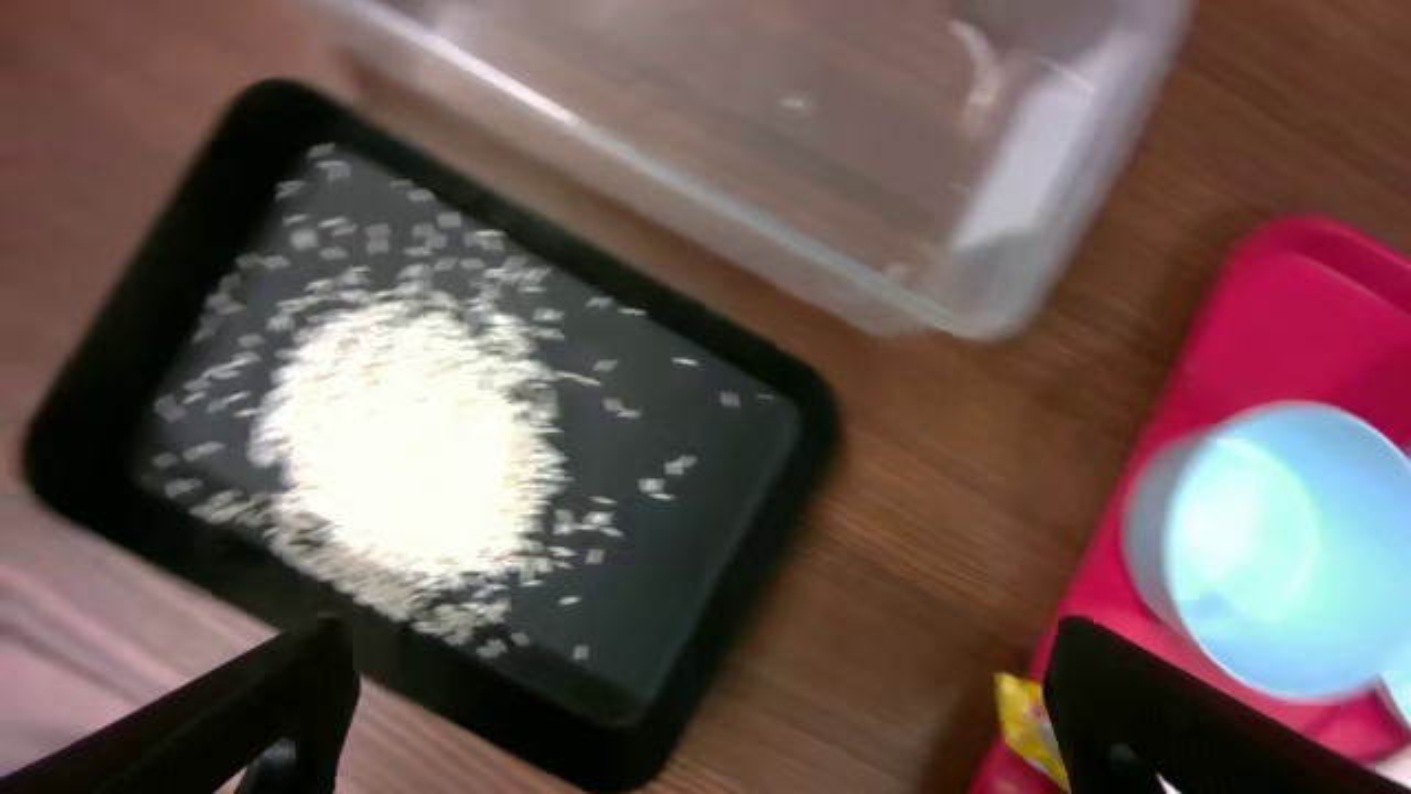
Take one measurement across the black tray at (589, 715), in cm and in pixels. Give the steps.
True span: about 27.8 cm
Edges: (128, 270), (745, 609)
Span in pixels = sqrt((745 - 128)^2 + (609 - 270)^2) = 704 px
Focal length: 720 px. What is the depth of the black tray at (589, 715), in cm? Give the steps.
Distance from the camera = focal length * true span / span in pixels = 720 * 27.8 / 704 = 28.4 cm
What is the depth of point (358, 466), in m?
0.303
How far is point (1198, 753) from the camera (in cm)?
6.7
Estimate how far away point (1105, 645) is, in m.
0.083
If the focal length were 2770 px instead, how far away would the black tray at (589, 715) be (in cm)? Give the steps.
Distance from the camera = focal length * true span / span in pixels = 2770 * 27.8 / 704 = 109.4 cm
